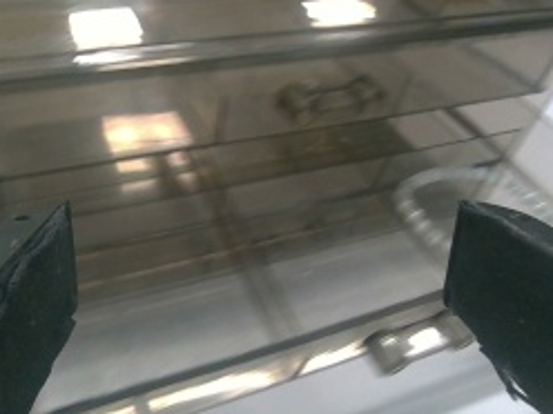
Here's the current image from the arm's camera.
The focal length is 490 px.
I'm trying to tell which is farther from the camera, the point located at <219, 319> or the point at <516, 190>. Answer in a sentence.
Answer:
In terms of distance to the camera, between the point located at <219, 319> and the point at <516, 190> the larger belongs to the point at <516, 190>.
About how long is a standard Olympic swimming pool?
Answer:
50 metres
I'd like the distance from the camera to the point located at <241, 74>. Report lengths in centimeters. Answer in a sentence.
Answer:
In camera coordinates, the point located at <241, 74> has a depth of 14.7 centimeters.
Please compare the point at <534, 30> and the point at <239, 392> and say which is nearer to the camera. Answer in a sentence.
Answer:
For the point at <534, 30> versus the point at <239, 392>, closer to the camera is the point at <239, 392>.
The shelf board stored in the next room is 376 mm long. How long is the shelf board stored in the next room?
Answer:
The shelf board is 376 mm long.
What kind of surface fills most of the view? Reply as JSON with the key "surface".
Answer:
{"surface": "shiny, reflective grey-brown panels"}
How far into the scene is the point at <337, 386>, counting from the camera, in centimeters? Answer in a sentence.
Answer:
The point at <337, 386> has a depth from the camera of 18.3 centimeters.
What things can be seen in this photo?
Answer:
Dark gripper fingers, shiny flat panels, a metal handle-like piece, bright reflections
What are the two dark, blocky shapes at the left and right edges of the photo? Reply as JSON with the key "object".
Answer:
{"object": "gripper fingers"}
